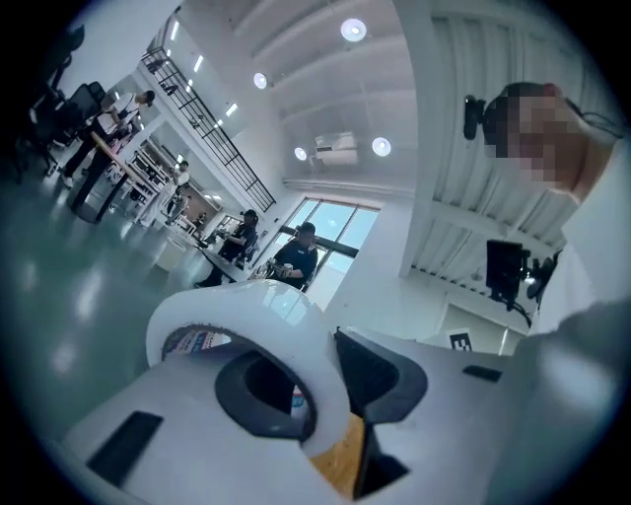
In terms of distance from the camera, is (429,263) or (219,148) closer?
(429,263)

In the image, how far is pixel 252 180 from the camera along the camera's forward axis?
535.3cm

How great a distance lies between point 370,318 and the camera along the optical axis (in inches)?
117.63

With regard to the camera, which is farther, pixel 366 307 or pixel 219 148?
pixel 219 148

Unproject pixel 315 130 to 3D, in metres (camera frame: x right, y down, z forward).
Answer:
(-0.136, -4.366, 4.357)

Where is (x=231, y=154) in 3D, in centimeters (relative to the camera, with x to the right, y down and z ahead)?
(-321.2, -367.6, 439.1)

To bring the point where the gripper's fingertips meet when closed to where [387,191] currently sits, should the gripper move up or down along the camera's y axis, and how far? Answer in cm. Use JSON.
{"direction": "up", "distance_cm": 203.3}

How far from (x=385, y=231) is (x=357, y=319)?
2.409m

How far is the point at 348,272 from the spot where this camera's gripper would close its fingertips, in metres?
3.675

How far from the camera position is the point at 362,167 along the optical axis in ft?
15.056

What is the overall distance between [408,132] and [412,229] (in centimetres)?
325.1

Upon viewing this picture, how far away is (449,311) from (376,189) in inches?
155.36

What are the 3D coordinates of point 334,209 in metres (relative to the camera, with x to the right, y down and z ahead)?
(0.588, -1.663, 5.361)

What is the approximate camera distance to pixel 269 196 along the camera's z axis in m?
6.082

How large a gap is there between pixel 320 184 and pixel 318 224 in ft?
5.341

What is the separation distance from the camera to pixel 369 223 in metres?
4.560

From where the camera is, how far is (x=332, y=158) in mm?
4715

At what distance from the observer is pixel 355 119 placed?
3443mm

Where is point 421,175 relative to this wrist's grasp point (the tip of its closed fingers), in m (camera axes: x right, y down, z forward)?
(1.055, -0.878, 1.147)

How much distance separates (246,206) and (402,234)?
18.446 feet

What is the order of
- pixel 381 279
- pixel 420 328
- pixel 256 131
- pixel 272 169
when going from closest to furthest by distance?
pixel 420 328
pixel 381 279
pixel 256 131
pixel 272 169

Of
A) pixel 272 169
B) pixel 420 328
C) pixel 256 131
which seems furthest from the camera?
pixel 272 169

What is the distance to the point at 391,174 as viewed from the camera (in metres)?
4.228

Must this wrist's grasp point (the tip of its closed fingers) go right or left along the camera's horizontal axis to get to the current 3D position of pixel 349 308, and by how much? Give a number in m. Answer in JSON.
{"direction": "right", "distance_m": 0.691}

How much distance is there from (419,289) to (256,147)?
23.318ft

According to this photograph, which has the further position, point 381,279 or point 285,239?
point 285,239

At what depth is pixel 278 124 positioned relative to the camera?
4.738 m
